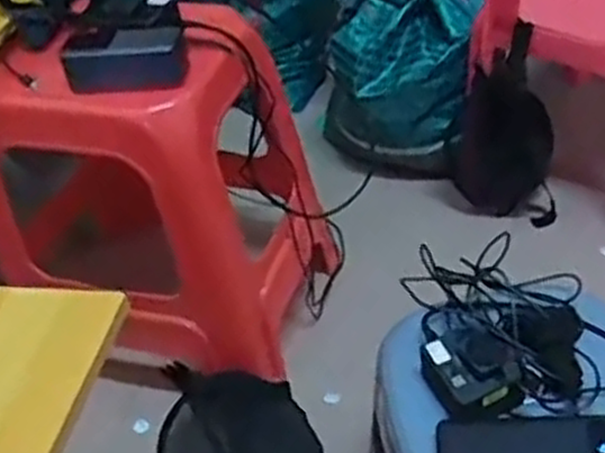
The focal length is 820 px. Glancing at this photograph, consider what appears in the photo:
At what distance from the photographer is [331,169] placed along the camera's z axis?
58.13 inches

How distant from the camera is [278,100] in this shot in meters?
1.05

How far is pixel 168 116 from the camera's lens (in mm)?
918

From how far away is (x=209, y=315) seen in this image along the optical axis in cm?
103.6

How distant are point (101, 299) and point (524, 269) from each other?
857 mm

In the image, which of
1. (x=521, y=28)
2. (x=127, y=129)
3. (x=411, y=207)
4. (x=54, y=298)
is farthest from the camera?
(x=411, y=207)

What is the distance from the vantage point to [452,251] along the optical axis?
4.247ft

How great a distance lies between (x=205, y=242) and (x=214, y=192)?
6.2cm

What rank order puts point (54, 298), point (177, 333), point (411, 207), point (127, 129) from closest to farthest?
point (54, 298)
point (127, 129)
point (177, 333)
point (411, 207)

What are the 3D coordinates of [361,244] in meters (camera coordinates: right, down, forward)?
(0.093, 0.028, 1.287)

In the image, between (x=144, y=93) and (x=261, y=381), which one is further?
(x=261, y=381)

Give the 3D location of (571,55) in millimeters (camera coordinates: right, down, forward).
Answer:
(388, -247, 1175)

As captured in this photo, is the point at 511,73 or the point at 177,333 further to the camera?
the point at 511,73

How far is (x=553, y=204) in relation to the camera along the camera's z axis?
1295 mm

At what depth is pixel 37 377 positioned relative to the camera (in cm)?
58.8

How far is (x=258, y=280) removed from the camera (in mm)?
1076

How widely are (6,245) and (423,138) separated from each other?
2.245 ft

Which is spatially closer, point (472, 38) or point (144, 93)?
point (144, 93)

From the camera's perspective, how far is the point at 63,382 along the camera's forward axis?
23.11 inches

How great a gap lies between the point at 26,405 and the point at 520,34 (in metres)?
0.90

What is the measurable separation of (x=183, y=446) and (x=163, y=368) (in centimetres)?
14.9

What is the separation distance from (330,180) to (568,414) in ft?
2.71

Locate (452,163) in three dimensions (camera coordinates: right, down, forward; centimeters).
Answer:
(24.6, -10.3, 133.9)
